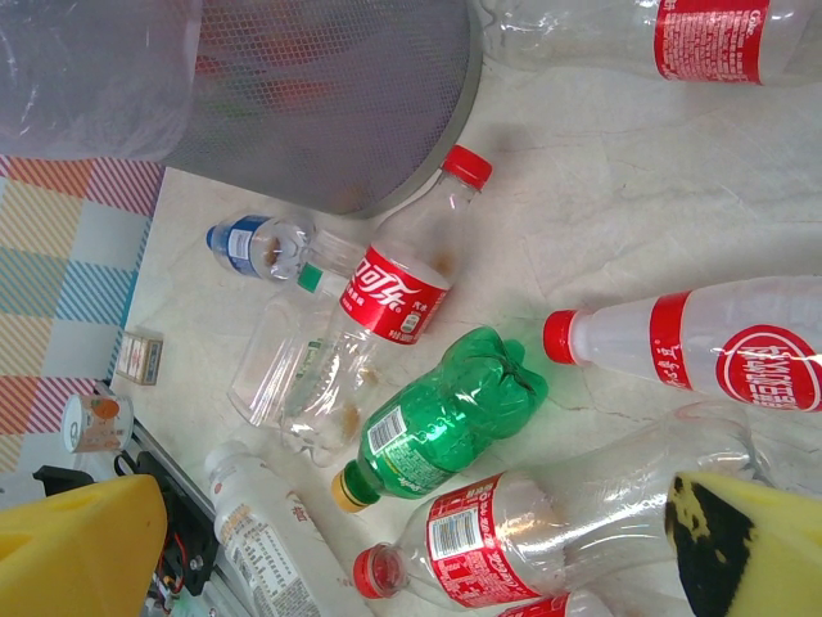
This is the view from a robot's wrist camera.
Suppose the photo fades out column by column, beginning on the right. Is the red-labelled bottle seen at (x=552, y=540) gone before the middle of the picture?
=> yes
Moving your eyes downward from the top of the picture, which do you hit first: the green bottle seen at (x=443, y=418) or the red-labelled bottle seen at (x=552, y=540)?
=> the green bottle
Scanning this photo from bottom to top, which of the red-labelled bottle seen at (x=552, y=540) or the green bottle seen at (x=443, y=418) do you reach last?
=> the green bottle
